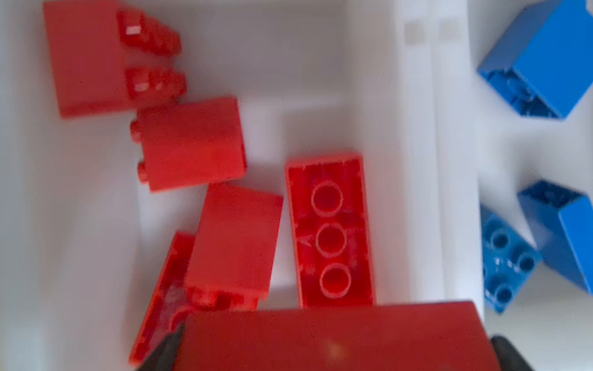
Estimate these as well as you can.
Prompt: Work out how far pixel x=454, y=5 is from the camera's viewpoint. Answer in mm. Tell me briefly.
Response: The distance between the lens and pixel x=454, y=5 is 107 mm.

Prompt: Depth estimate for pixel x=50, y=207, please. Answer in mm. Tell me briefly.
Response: Seen from the camera, pixel x=50, y=207 lies at a depth of 128 mm.

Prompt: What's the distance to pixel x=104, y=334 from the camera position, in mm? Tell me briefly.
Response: The depth of pixel x=104, y=334 is 160 mm.

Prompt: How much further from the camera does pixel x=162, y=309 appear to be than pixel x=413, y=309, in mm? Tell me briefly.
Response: The camera's distance to pixel x=162, y=309 is greater than its distance to pixel x=413, y=309 by 93 mm.

